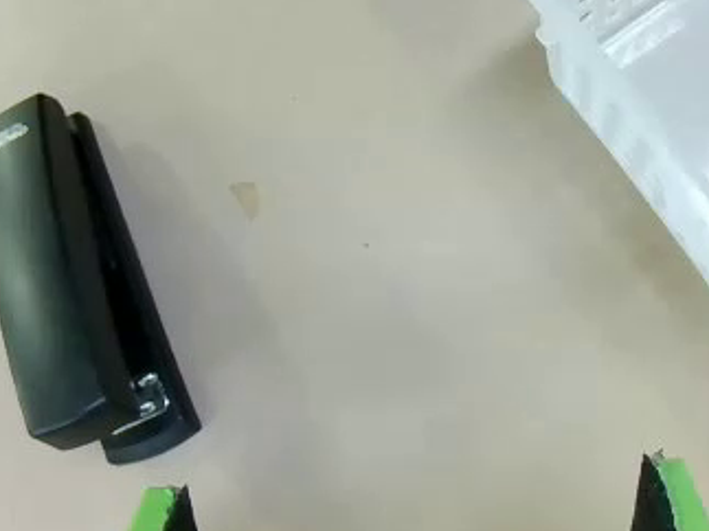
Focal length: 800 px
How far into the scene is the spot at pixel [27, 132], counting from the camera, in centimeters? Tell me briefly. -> 23.5 cm.
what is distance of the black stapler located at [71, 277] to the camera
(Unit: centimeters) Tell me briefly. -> 21.4 cm from the camera.
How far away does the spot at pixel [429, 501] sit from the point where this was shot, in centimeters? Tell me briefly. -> The depth is 23.8 cm.
